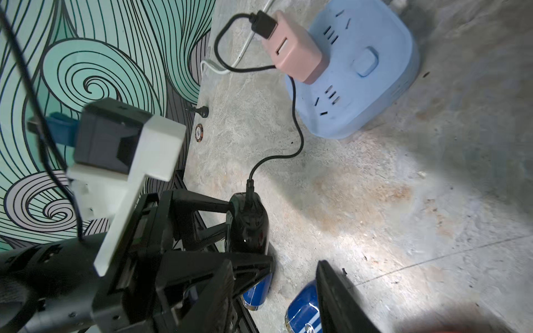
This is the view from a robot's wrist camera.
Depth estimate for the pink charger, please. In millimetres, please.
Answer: 142 mm.
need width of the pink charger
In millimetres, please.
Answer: 51 mm.
